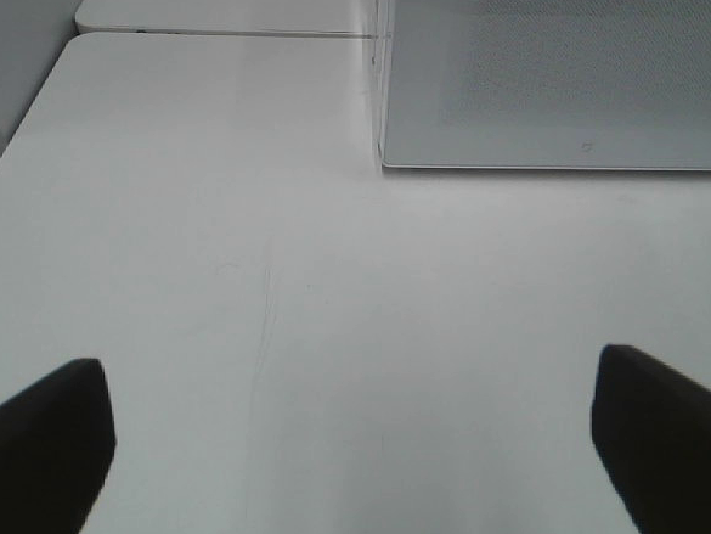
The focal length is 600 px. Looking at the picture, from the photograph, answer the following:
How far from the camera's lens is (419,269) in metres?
0.47

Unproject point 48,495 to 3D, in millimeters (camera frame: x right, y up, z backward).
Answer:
(-50, -37, -99)

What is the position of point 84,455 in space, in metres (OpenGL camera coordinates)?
(-0.049, -0.034, -0.110)

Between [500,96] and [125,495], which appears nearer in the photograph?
[125,495]

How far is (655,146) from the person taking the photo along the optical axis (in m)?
0.51

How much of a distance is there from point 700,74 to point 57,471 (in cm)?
50.0

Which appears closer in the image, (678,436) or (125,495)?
(678,436)

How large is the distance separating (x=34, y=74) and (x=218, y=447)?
0.46m

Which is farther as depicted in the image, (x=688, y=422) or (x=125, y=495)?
(x=125, y=495)

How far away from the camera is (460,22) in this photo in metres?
0.42

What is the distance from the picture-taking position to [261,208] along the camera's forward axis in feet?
1.66

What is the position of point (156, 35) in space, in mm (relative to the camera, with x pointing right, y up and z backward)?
(-226, 263, -681)

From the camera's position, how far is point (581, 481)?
363 mm

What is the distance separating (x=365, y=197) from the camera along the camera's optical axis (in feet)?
1.69

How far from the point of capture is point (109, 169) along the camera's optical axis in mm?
534

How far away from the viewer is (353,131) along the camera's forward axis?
57.5 centimetres

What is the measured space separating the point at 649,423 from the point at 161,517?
312 millimetres

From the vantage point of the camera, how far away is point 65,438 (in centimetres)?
10.4

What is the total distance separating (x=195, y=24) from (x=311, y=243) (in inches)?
14.62

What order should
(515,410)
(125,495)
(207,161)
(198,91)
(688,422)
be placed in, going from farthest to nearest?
(198,91) → (207,161) → (515,410) → (125,495) → (688,422)

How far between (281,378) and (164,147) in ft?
0.89

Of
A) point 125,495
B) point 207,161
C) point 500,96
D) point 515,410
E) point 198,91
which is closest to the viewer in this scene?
point 125,495

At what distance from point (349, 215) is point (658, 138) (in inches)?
10.43
